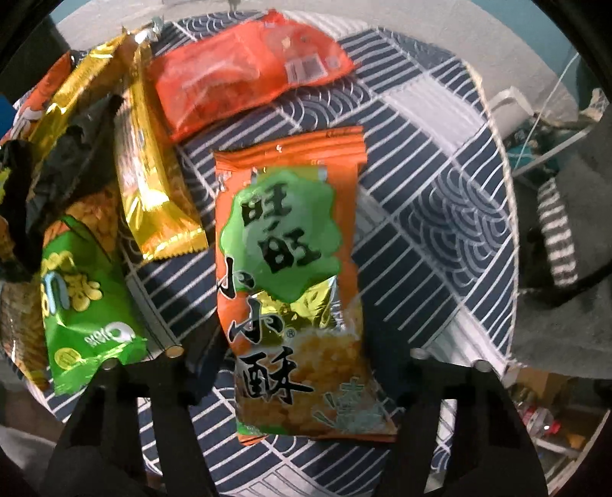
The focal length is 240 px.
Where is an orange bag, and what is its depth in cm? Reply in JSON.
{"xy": [287, 296], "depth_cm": 9.0}
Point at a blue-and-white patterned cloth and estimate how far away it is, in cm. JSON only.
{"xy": [434, 252], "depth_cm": 12.8}
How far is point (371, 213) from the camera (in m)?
0.136
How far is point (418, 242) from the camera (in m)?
0.131
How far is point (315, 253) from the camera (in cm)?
9.3
